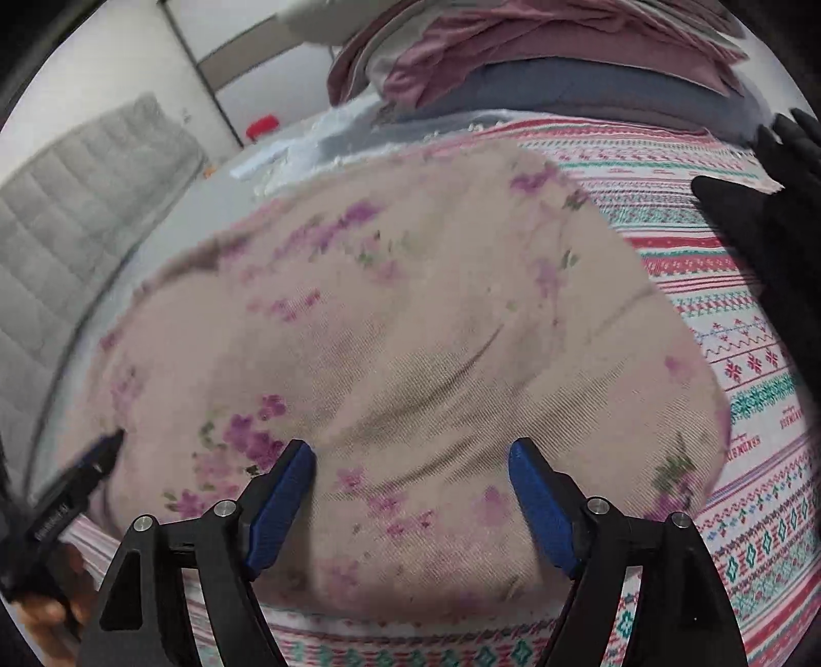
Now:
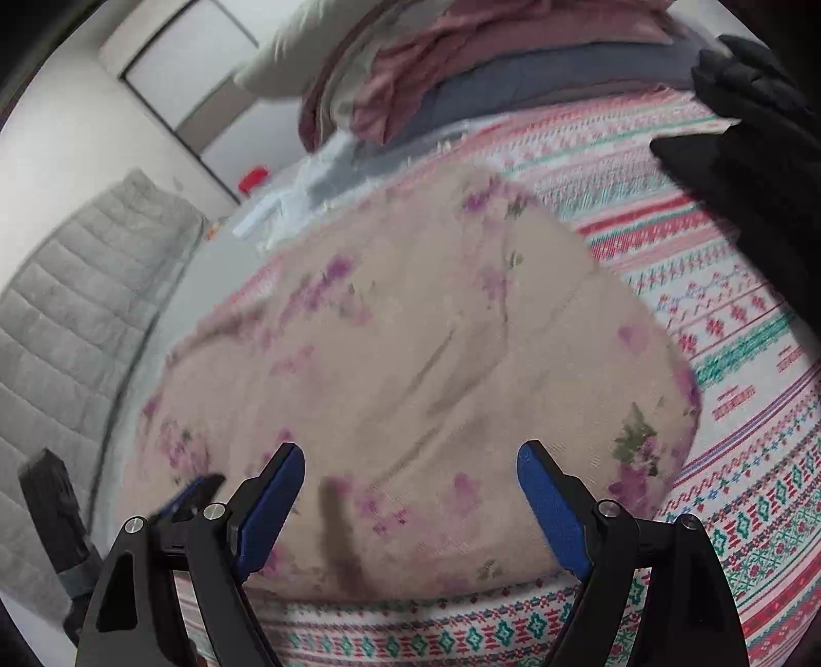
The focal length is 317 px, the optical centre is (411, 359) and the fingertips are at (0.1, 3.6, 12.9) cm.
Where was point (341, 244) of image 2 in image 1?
[365, 192]
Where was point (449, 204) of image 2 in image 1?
[495, 176]
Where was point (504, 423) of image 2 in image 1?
[549, 434]
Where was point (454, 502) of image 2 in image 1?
[483, 513]
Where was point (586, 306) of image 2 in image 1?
[638, 321]
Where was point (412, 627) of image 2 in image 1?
[410, 642]
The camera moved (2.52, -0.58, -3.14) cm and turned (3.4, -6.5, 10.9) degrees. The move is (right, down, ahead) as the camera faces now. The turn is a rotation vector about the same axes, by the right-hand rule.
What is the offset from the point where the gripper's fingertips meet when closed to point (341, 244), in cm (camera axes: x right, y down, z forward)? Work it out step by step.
Same point in image 1: (365, 192)
Lens distortion: too large to triangulate
Estimated depth: about 25.7 cm
Right of the camera: about -6.1 cm
Down from the camera: about -9.9 cm
From the fingertips = (right, down, depth) - fingertips = (-6.1, -9.9, 25.7) - (0.1, 3.6, 12.9) = (-6.2, -13.5, 12.8) cm
Between the fingers? no
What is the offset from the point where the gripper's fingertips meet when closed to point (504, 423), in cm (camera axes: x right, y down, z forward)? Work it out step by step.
Same point in image 1: (549, 434)
Lens distortion: too large to triangulate
Estimated depth: about 11.8 cm
Right of the camera: about 3.6 cm
Down from the camera: about 2.5 cm
From the fingertips = (right, down, depth) - fingertips = (3.6, 2.5, 11.8) - (0.1, 3.6, 12.9) = (3.5, -1.1, -1.1) cm
Between the fingers? maybe
